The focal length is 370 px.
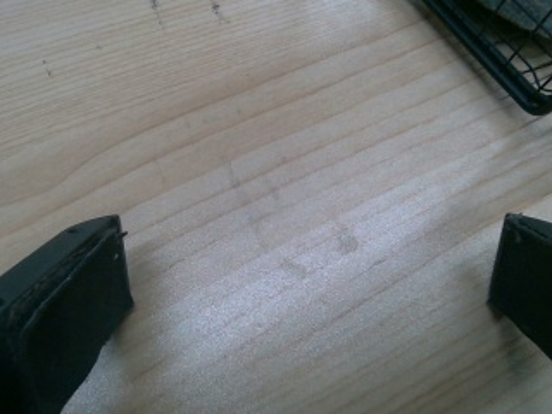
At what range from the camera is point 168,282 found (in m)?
0.097

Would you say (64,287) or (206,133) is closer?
(64,287)

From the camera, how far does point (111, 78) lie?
0.123 metres

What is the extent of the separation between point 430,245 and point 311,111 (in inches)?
2.13

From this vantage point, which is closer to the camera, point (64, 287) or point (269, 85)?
point (64, 287)

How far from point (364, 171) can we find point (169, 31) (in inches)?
3.37

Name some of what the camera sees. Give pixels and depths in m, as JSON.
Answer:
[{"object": "desk", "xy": [249, 173], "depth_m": 0.110}]

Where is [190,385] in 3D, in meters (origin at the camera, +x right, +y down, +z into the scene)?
(-0.020, 0.042, 0.088)

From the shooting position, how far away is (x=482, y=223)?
0.344 feet

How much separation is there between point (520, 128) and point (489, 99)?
13 mm

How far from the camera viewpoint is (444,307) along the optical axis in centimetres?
9.6

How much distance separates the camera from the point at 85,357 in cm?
6.9

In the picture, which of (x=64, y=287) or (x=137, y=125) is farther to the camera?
(x=137, y=125)

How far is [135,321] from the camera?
93 millimetres

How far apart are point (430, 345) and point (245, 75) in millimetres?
97

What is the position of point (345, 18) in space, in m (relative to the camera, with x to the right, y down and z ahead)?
(0.025, -0.069, 0.136)

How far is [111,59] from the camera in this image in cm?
12.7

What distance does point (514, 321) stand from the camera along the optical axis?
8.8cm
